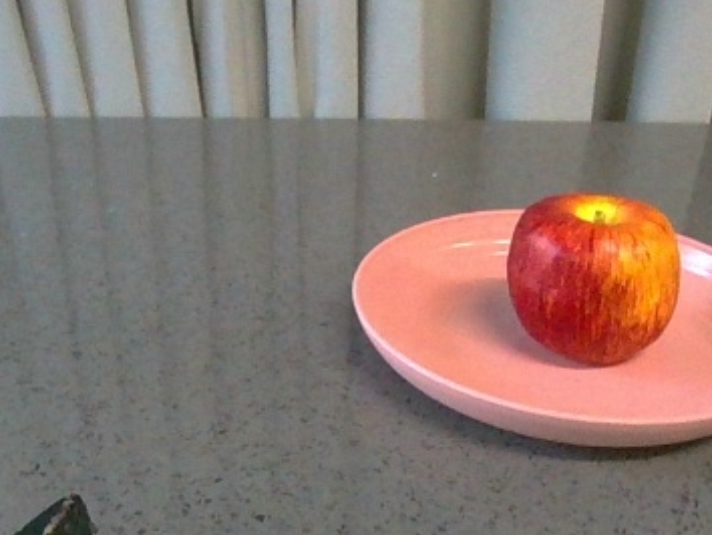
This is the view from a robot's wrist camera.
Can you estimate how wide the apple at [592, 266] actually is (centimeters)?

6.8 centimeters wide.

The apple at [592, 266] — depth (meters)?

Looks like 0.310 meters.

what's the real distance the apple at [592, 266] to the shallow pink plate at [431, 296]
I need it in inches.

About 3.9 inches apart.

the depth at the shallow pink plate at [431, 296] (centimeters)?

That's 39.3 centimeters.

